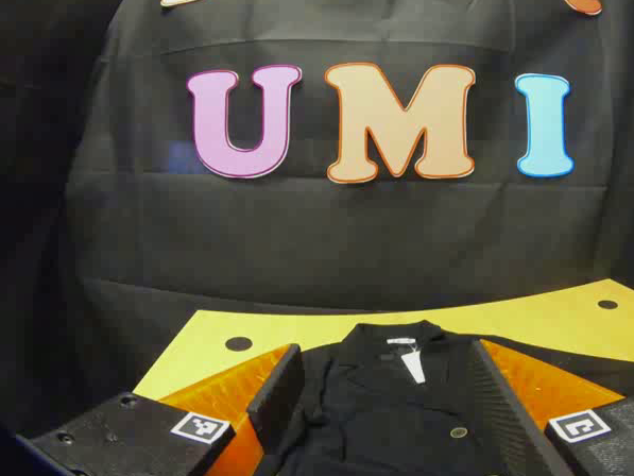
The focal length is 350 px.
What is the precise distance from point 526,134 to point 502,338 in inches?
19.89

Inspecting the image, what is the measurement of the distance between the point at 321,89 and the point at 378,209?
0.325 meters

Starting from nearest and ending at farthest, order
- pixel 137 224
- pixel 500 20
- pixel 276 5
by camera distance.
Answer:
pixel 500 20 → pixel 276 5 → pixel 137 224

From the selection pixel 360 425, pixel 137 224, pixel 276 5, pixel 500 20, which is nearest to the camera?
pixel 360 425

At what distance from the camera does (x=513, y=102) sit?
597 mm

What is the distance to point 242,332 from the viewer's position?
62.4cm

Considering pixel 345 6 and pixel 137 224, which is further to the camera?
pixel 137 224

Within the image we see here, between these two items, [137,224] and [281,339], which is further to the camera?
[137,224]

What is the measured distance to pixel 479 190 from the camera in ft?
2.188

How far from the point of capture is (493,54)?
572 mm

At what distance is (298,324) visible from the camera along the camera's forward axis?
0.662 meters

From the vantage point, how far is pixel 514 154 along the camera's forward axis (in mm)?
628

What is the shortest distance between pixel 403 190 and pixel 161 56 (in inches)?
29.32

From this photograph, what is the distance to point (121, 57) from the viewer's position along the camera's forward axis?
72.4cm

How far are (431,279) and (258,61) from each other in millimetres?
703

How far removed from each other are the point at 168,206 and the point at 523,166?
848 millimetres

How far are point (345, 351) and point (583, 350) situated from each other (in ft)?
1.343

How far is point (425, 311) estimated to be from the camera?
26.27 inches

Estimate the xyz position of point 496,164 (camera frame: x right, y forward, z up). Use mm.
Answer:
(391, 643, 178)

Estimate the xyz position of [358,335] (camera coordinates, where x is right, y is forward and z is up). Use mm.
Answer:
(67, 588, -202)

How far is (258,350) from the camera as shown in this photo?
566 millimetres

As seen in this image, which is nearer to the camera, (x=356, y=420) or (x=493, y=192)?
(x=356, y=420)

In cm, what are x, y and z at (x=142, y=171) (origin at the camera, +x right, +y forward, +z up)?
(-45.8, 77.1, 16.8)
